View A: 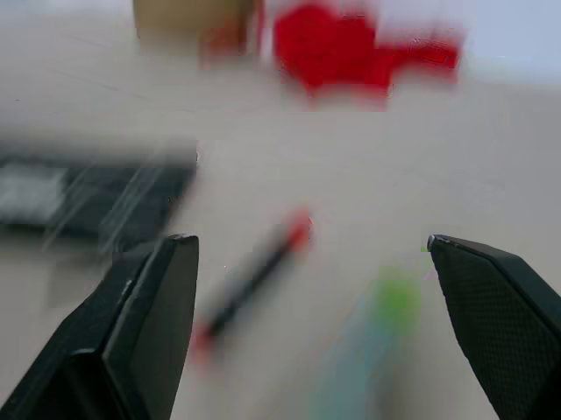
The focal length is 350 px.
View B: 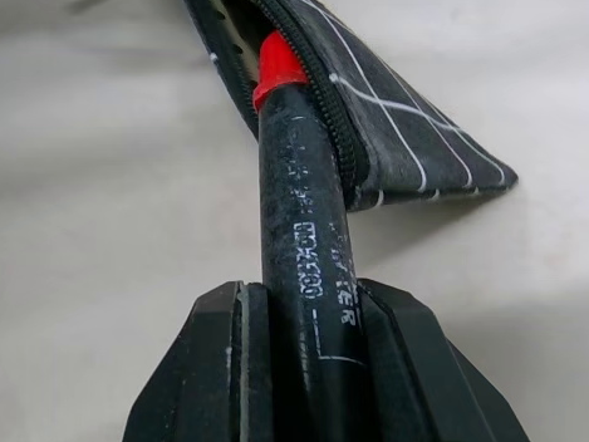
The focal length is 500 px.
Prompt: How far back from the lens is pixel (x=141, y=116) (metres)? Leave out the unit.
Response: 0.25

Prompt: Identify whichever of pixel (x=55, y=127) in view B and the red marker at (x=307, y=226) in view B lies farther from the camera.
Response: pixel (x=55, y=127) in view B

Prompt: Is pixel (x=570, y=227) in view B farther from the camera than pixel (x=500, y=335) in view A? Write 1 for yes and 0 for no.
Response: 1

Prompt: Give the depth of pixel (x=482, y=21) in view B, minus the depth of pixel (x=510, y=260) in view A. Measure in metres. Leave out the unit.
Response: 0.21

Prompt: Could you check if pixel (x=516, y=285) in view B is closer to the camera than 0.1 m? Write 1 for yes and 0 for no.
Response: 0

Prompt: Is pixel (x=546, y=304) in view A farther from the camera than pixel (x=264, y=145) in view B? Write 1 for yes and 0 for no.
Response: 0

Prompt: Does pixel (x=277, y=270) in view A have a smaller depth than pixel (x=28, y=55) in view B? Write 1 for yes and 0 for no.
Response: 1

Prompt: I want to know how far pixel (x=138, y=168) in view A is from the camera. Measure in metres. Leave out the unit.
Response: 0.29

